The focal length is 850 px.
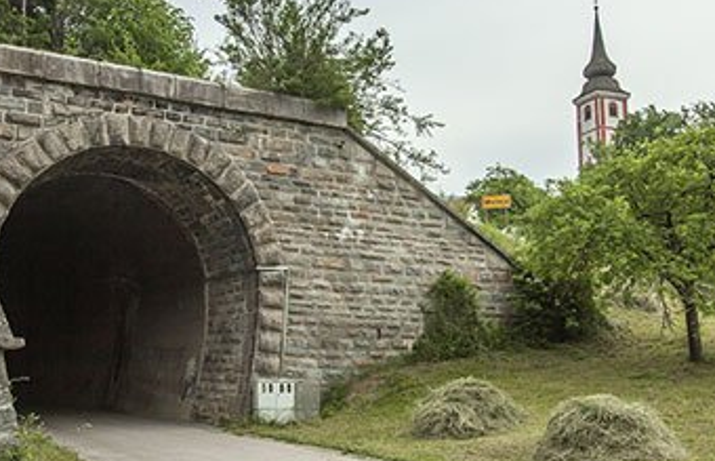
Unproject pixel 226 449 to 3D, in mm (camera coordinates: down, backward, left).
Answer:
(2614, -9963, 1580)

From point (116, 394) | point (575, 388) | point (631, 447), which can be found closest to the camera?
point (631, 447)

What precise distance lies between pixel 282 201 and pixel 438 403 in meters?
4.63

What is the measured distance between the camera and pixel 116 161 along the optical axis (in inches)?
503

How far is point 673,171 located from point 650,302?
5.58 m

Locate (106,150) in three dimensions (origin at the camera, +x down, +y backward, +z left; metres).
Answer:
(-1.14, -12.09, 3.63)

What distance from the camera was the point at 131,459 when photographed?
353 inches

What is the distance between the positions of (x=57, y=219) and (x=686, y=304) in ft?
37.7

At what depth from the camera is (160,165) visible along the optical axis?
12.9 m

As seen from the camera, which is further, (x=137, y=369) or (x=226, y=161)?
(x=137, y=369)

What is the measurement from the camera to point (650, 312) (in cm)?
1744

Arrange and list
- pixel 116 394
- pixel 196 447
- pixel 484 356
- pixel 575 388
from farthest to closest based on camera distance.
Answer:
1. pixel 116 394
2. pixel 484 356
3. pixel 575 388
4. pixel 196 447

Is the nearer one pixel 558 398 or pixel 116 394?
pixel 558 398

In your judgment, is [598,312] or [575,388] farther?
[598,312]

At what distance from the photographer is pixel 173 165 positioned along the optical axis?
12.8m

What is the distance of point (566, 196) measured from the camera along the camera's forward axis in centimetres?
1350

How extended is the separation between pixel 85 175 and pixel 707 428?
991cm

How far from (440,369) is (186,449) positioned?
15.7 feet

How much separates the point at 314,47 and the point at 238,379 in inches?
234

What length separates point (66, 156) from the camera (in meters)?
11.6

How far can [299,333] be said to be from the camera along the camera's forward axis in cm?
1319

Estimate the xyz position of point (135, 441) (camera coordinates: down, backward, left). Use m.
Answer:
(2.74, -10.76, 2.89)

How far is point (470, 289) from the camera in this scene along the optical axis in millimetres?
14699
